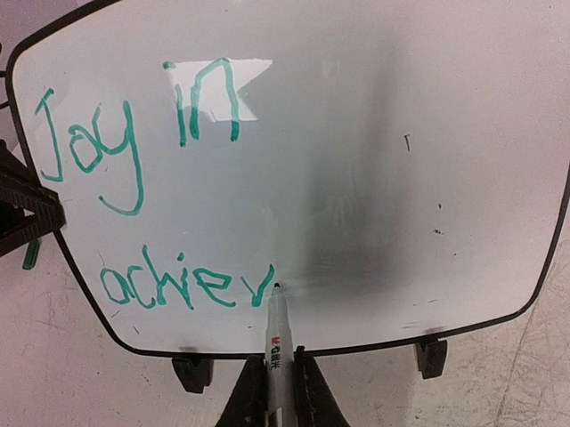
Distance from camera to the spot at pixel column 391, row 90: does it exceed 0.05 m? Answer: yes
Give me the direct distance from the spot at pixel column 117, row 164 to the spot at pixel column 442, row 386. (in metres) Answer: approximately 0.240 m
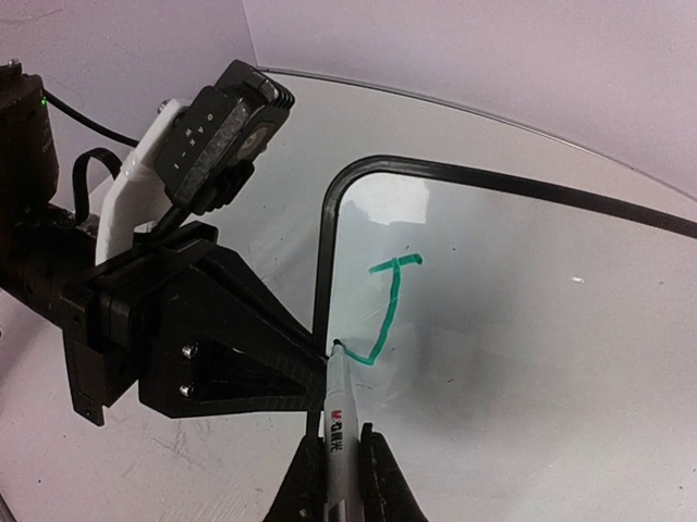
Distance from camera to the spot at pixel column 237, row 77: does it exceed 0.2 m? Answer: no
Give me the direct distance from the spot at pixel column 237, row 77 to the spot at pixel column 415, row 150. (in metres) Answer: approximately 0.354 m
